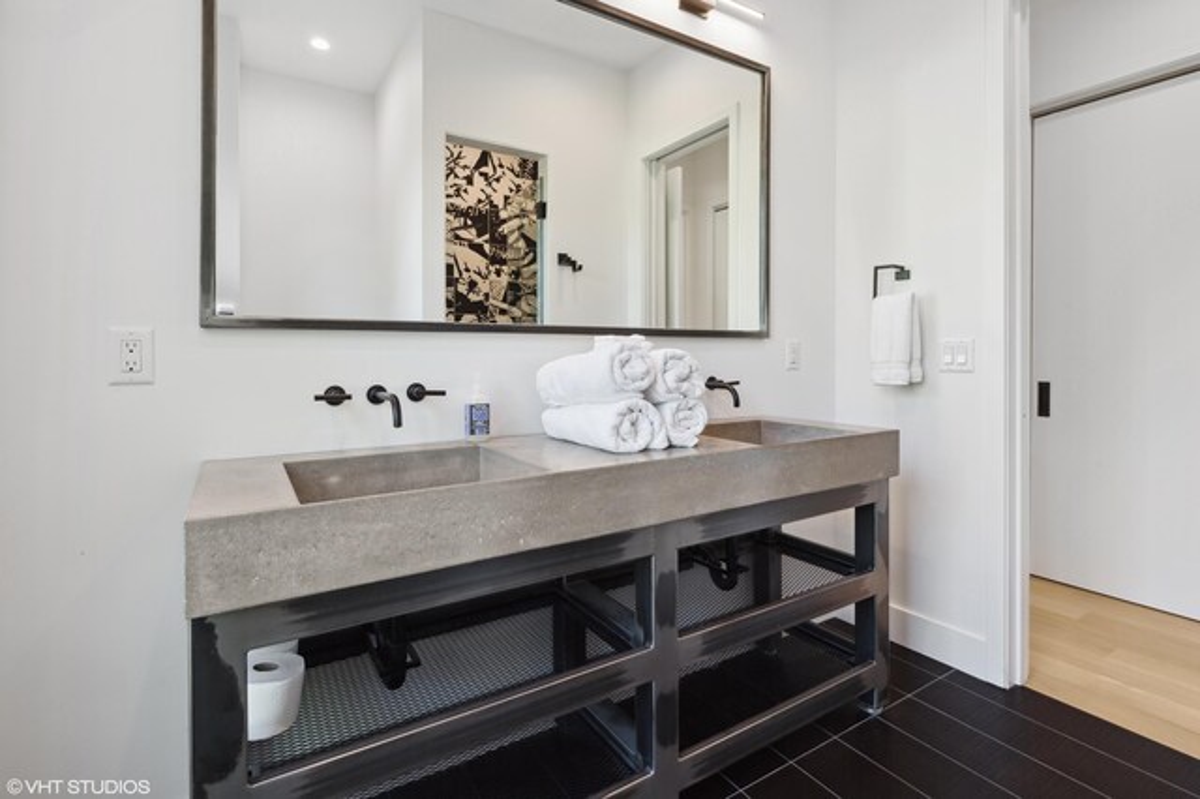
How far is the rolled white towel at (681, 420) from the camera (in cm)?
149.6
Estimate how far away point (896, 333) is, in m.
2.145
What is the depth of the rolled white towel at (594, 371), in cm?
146.9
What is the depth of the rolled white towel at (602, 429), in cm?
143.3
